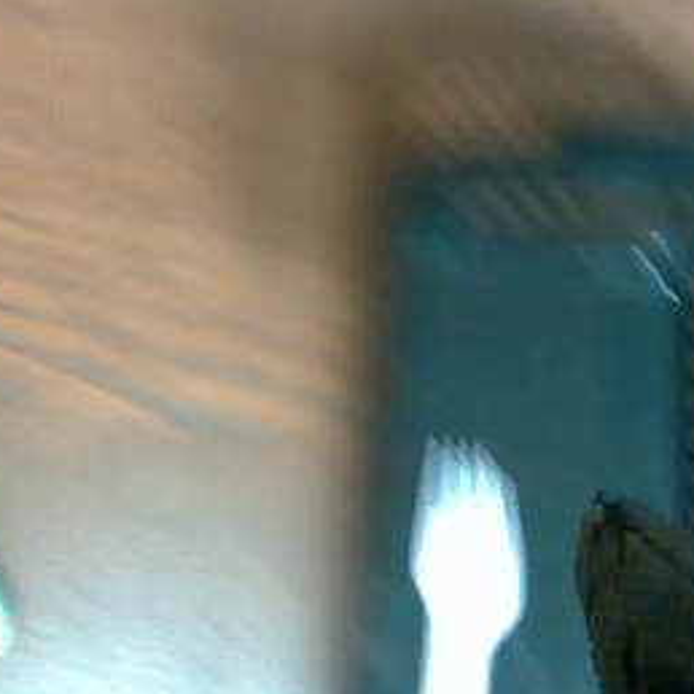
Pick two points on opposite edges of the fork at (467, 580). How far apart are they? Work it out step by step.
Actual span ≈ 3.6 cm
Edges: (416, 583), (524, 577)
Apparent span = √((524 − 416)² + (583 − 577)²) = 108 px
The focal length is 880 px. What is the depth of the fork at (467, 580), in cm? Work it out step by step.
Distance = focal length × actual span ÷ apparent span = 880 × 3.6 ÷ 108 = 29.3 cm
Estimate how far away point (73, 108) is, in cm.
32.7
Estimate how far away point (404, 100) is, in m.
0.325
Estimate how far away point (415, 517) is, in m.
0.297
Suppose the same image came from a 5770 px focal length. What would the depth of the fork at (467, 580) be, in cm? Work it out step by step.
Distance = focal length × actual span ÷ apparent span = 5770 × 3.6 ÷ 108 = 192.3 cm
